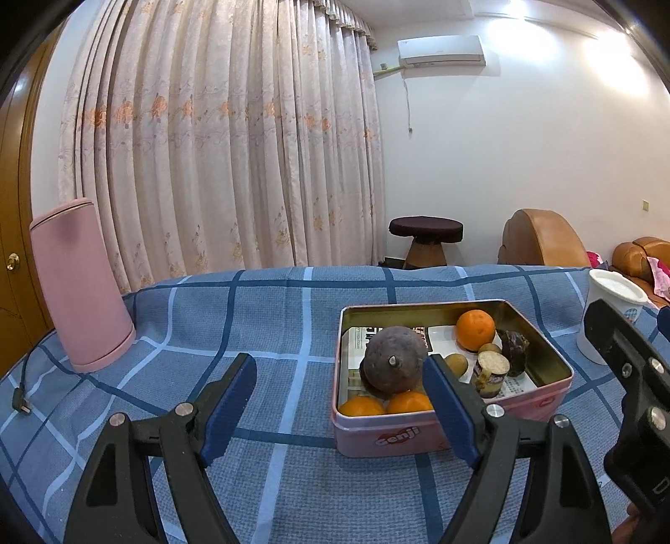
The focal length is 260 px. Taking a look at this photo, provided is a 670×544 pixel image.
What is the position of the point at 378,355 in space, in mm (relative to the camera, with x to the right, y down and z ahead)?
(29, 48, 179)

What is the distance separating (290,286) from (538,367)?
0.998ft

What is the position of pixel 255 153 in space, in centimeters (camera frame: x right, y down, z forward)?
(-42.7, -70.4, 116.4)

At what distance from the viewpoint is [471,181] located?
2.00m

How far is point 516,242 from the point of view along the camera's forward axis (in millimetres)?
1321

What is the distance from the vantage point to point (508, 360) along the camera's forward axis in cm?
19.9

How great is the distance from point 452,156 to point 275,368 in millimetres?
2452

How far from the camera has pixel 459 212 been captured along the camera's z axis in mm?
2190

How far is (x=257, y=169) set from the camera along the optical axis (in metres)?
1.20

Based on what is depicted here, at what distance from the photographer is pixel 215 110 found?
883 mm

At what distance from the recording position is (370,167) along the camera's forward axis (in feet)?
6.98

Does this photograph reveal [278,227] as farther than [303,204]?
No

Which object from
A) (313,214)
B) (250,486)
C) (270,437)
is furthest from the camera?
(313,214)

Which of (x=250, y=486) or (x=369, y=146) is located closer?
(x=250, y=486)

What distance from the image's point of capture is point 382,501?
0.397ft

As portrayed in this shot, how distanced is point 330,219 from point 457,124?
1.53 metres

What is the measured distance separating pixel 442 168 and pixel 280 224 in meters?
1.70

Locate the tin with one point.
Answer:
(557, 379)
